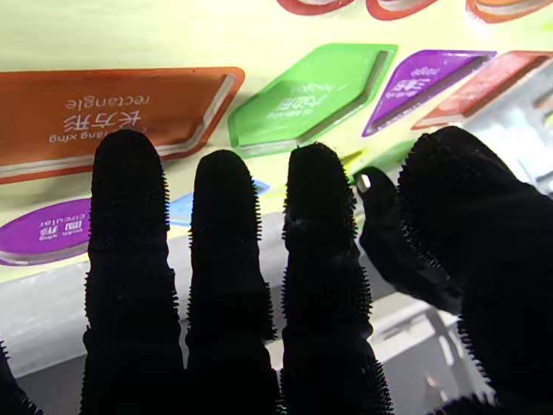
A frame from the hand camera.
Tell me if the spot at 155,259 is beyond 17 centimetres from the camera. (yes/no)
No
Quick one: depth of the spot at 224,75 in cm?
The camera is 9.8 centimetres from the spot at 224,75.
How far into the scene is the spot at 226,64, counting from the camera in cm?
That's 9.4 centimetres.
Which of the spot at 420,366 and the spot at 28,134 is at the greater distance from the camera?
The spot at 420,366 is deeper.
